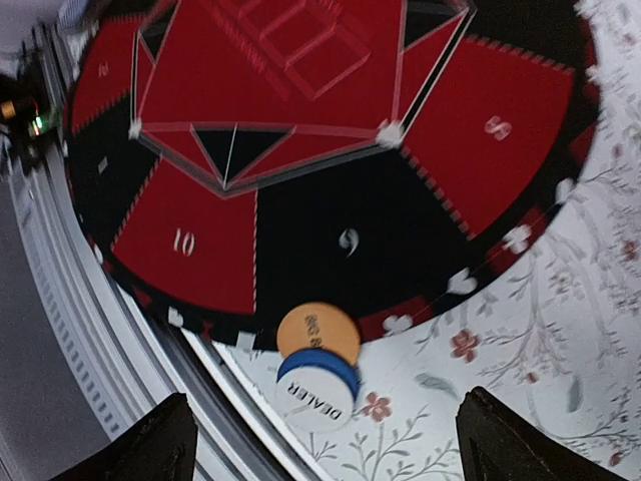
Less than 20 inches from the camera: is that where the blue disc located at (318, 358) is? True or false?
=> true
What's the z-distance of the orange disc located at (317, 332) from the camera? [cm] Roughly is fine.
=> 19 centimetres
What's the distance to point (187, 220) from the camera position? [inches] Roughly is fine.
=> 9 inches
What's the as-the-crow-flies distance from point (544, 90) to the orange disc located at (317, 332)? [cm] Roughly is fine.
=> 20 centimetres
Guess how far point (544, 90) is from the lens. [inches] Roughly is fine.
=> 7 inches
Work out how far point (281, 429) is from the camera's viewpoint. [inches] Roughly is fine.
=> 8 inches
